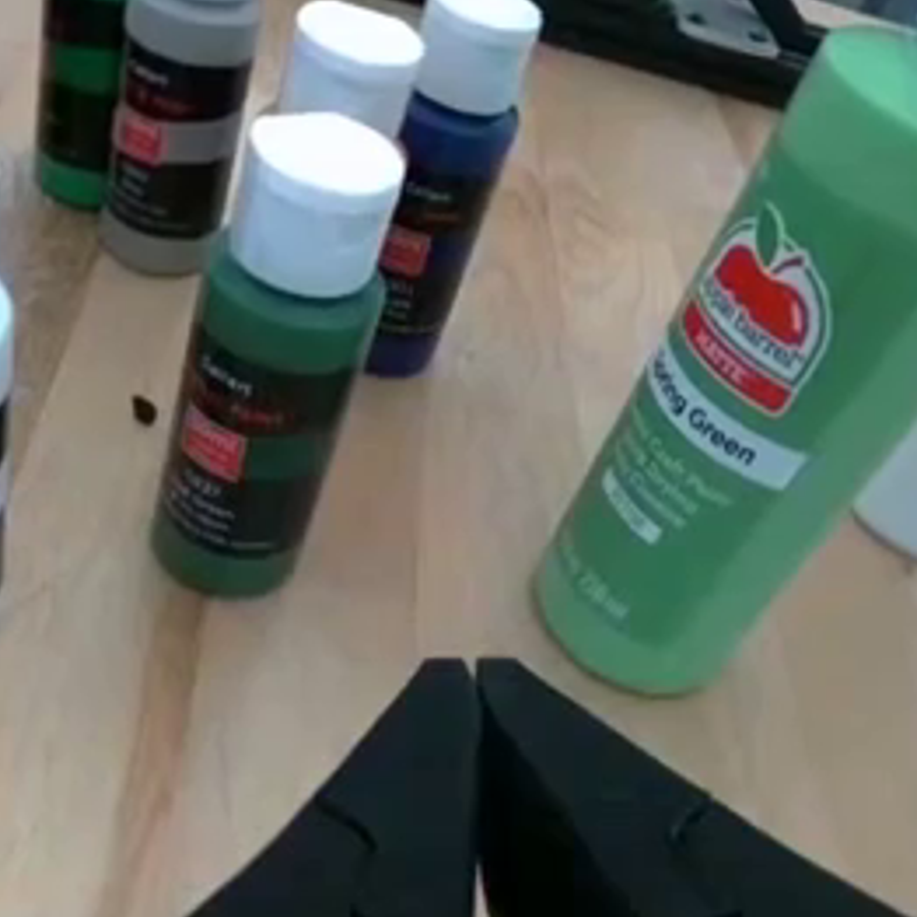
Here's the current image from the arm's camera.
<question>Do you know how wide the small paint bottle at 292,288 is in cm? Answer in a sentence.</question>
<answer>A gripper closing on the small paint bottle at 292,288 needs an opening of about 3.0 cm.</answer>
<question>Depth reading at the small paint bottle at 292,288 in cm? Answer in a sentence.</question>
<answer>The small paint bottle at 292,288 has a depth from the camera of 19.4 cm.</answer>
